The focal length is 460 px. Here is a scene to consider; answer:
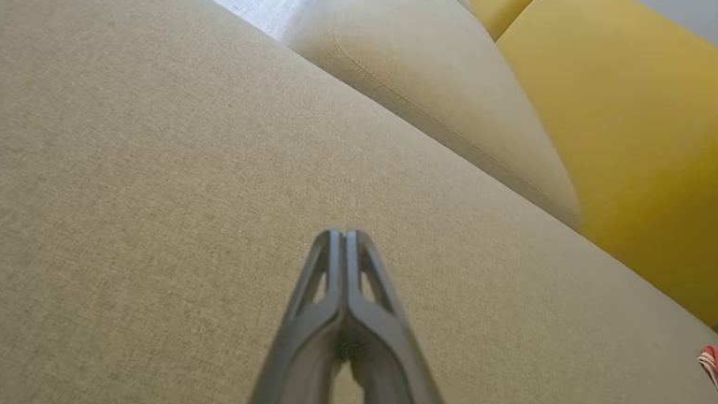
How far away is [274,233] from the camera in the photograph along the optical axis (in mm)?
251

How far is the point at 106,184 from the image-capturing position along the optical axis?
21.2 centimetres

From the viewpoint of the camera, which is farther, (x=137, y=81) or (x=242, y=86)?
(x=242, y=86)

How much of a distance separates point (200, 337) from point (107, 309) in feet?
0.126

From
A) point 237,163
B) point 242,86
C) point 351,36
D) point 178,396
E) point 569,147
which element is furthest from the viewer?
point 569,147

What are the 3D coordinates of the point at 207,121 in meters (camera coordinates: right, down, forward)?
(-0.096, -0.051, 0.283)

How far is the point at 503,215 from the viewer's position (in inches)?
17.27

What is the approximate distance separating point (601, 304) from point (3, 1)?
0.522 meters

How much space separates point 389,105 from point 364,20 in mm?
173

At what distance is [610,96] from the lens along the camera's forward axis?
94.5 cm

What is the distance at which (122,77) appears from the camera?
10.54 inches

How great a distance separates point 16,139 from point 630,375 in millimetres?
441

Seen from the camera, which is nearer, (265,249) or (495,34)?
(265,249)

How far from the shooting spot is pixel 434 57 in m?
0.809

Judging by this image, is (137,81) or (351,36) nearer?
(137,81)

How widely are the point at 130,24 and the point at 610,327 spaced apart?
0.456 metres

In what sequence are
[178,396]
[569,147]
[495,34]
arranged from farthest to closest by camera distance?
1. [495,34]
2. [569,147]
3. [178,396]

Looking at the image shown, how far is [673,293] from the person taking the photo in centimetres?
79.4

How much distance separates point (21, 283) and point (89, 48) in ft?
0.550

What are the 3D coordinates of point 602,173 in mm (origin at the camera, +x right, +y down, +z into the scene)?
(445, -53, 856)

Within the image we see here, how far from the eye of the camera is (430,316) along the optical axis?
11.01 inches

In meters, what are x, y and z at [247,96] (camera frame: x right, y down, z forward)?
(-0.082, -0.077, 0.327)

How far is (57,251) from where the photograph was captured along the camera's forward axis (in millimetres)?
181
